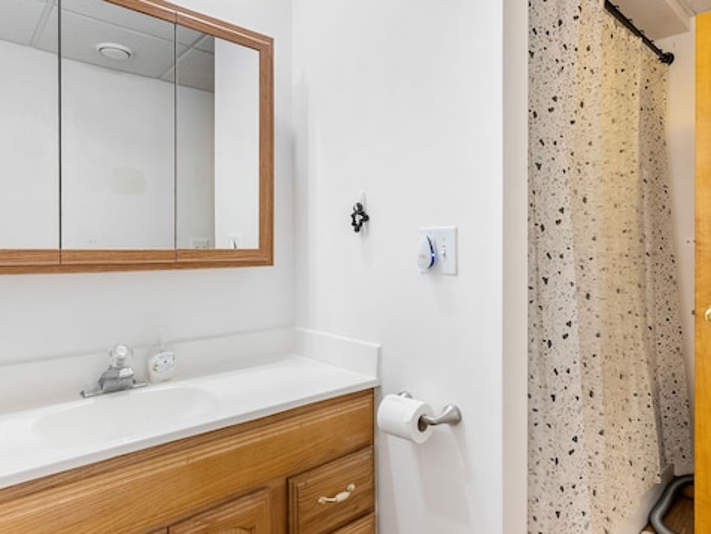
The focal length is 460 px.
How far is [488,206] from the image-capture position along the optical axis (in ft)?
3.91

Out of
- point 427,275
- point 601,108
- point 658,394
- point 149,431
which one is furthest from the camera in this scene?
point 658,394

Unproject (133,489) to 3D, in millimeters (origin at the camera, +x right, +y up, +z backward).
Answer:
(-484, -488, -1063)

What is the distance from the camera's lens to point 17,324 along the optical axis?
4.41ft

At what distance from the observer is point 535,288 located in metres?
1.48

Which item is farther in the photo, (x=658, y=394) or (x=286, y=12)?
(x=658, y=394)

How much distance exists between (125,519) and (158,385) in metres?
0.49

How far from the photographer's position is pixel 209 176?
1636 mm

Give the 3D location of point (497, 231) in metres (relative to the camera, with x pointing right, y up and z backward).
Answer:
(0.37, 0.09, -1.17)

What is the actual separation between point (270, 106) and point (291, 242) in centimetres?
53

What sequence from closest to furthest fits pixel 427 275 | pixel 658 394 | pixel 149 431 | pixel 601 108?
pixel 149 431 → pixel 427 275 → pixel 601 108 → pixel 658 394

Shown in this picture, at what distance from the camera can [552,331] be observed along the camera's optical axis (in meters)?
1.46

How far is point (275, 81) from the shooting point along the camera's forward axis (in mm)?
1814

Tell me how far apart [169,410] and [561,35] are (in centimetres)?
173

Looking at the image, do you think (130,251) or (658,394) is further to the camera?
(658,394)

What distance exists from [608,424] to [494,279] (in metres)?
1.10

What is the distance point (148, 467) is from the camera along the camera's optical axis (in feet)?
3.56

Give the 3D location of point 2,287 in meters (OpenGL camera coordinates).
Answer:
(-0.95, -0.05, -1.32)

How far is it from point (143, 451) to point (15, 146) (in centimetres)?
88

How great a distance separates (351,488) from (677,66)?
8.83 ft

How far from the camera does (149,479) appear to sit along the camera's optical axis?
42.7 inches

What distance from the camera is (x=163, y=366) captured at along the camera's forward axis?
1.52 m

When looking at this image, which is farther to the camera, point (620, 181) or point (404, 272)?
point (620, 181)
